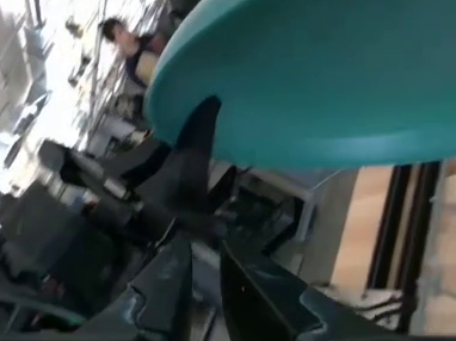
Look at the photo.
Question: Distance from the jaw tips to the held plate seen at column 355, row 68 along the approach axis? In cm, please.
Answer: ~9.5 centimetres

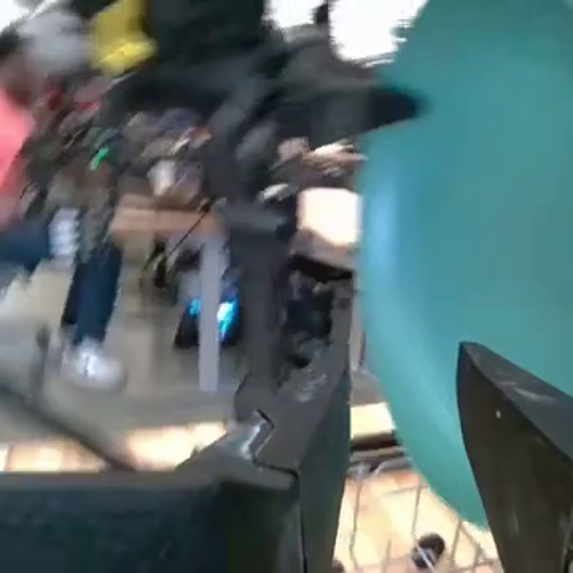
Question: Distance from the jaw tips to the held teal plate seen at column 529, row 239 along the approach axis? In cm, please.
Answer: ~12.2 centimetres

